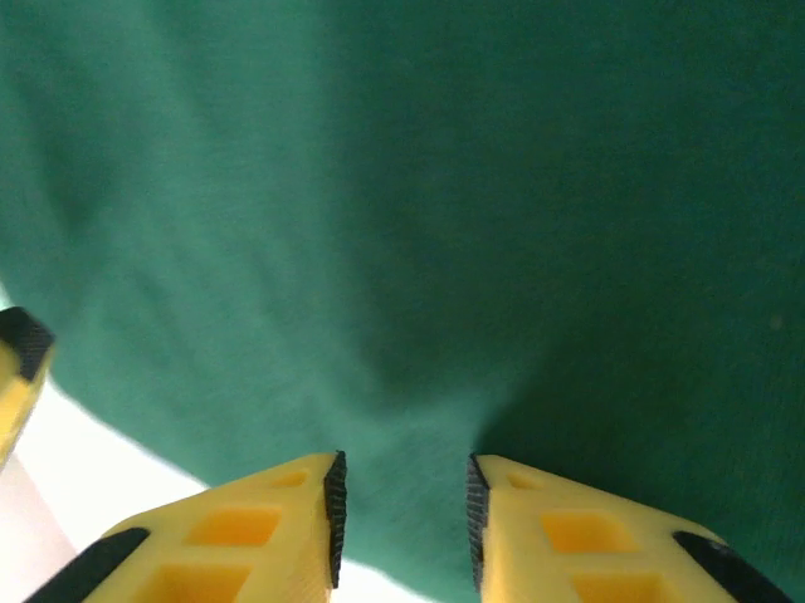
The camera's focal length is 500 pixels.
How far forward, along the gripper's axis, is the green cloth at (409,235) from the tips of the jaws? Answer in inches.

0.9 inches.

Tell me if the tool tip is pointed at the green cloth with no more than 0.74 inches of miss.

No.

